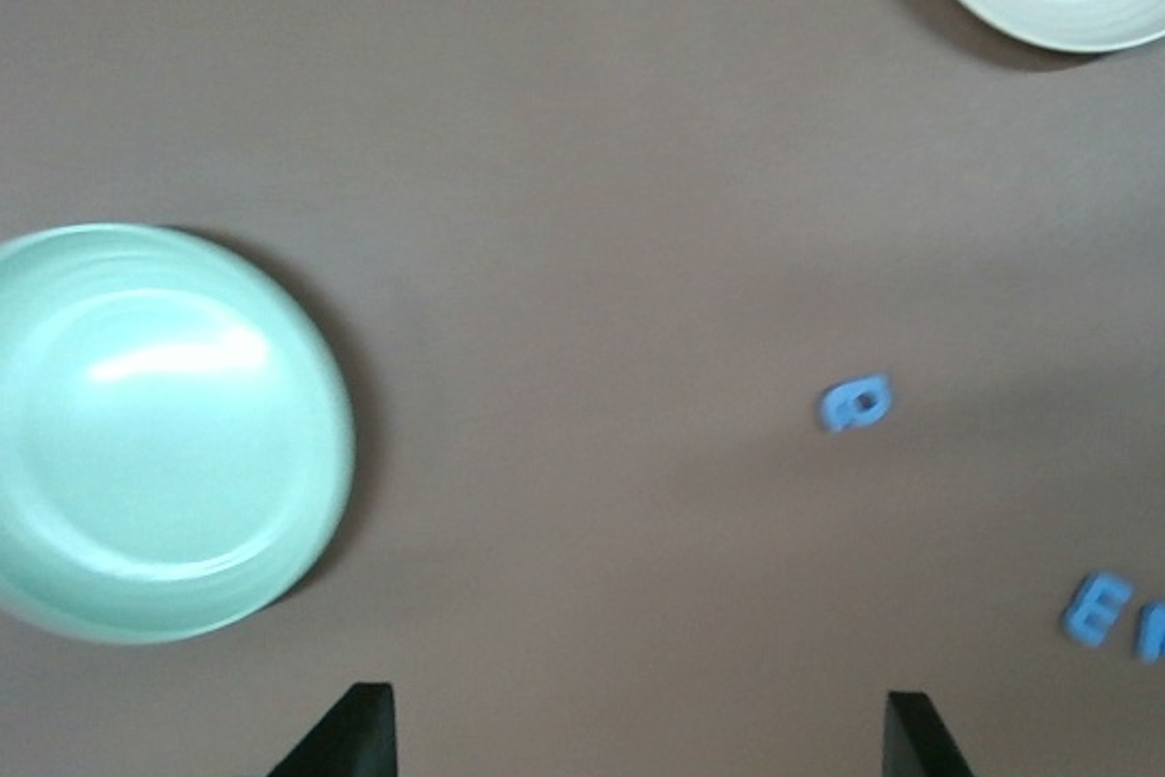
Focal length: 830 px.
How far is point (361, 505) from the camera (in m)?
0.425
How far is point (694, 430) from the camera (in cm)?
43.4
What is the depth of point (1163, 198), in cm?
43.5
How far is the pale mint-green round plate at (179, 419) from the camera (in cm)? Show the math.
Real span ≈ 19.5 cm
Opposite edges: (177, 232), (177, 638)
Span in the image = 638 − 232 = 406 px
Depth = focal length × real span / span in the image = 830 × 19.5 / 406 = 39.9 cm
